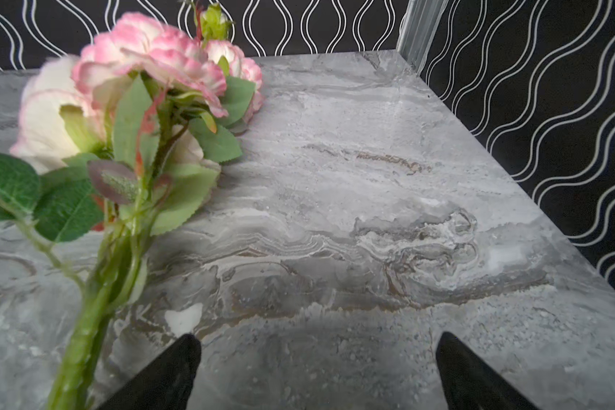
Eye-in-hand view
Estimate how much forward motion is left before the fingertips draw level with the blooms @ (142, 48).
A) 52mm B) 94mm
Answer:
B
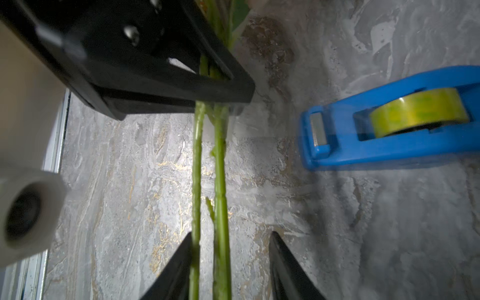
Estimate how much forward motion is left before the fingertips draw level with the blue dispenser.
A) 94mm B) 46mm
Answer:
B
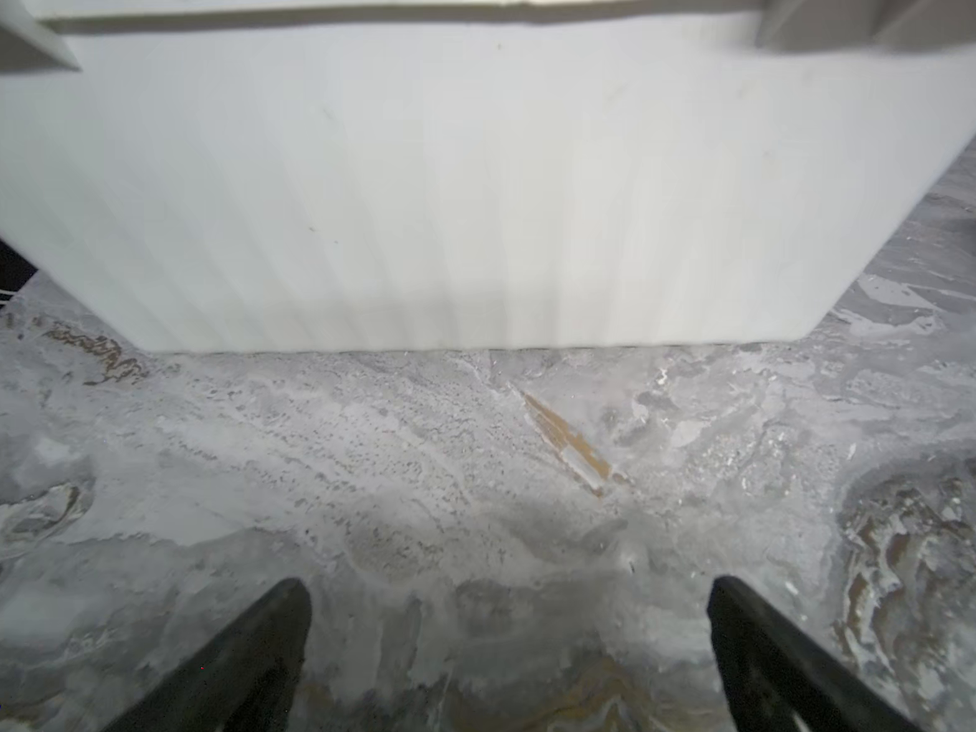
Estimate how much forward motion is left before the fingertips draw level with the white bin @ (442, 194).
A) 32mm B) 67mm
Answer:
B
